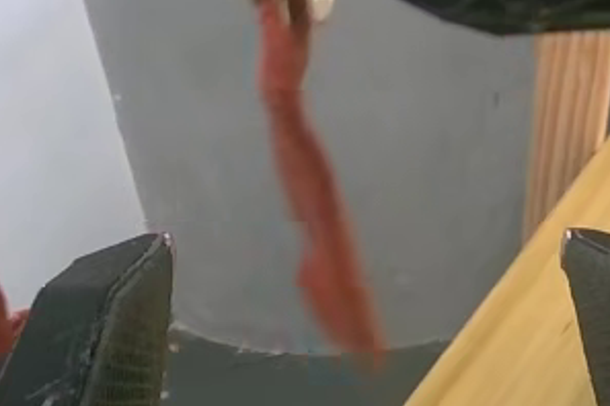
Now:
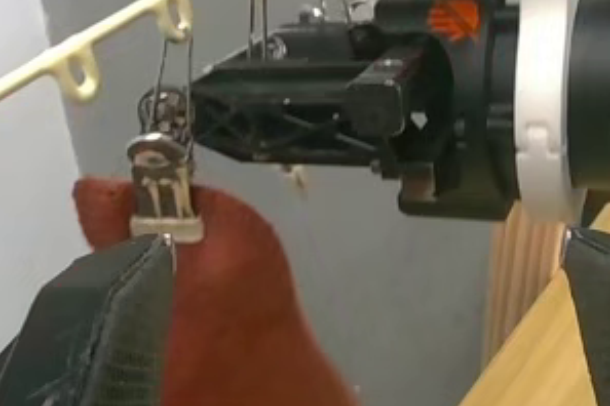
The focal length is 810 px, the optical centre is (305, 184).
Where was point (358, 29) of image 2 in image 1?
moved
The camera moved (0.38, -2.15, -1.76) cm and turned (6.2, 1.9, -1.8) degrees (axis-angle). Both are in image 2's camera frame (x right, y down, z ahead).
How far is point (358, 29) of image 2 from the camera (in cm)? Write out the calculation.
In image 1: it moved, so can't triangulate
Estimated depth ≈ 20.3 cm
